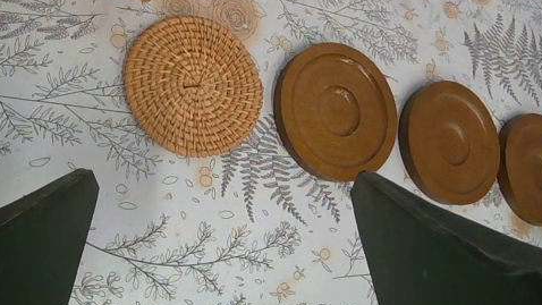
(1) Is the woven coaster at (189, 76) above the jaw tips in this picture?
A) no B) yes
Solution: B) yes
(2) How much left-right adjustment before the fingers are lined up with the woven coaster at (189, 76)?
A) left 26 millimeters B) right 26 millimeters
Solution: A) left 26 millimeters
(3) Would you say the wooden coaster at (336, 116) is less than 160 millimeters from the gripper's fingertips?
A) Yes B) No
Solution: B) No
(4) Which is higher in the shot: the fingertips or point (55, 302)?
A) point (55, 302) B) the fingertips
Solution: B) the fingertips
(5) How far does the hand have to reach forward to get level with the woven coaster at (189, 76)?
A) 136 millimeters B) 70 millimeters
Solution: A) 136 millimeters
